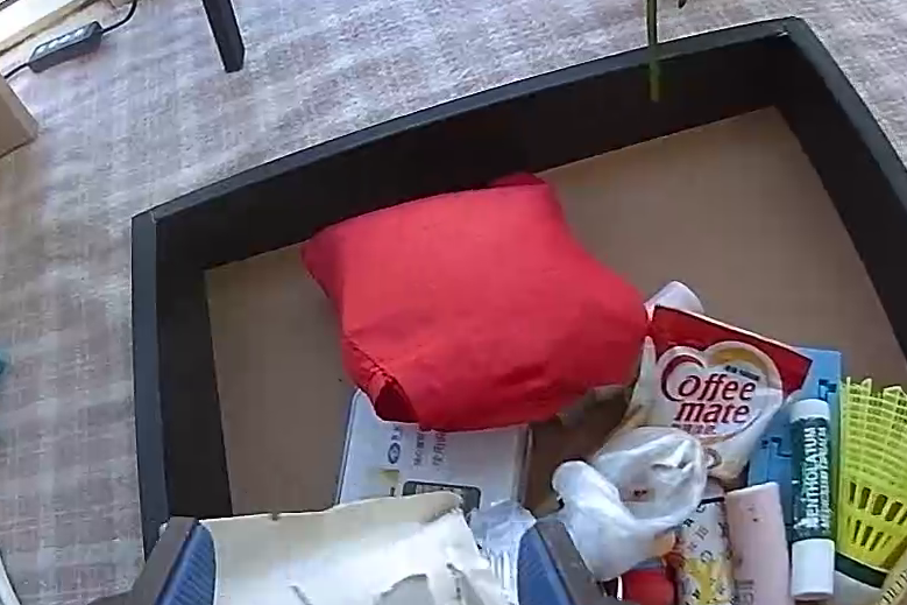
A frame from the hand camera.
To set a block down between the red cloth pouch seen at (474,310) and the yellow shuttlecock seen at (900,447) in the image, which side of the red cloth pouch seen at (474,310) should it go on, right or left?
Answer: right
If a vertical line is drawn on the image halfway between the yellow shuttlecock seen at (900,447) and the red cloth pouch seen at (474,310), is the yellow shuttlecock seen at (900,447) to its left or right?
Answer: right
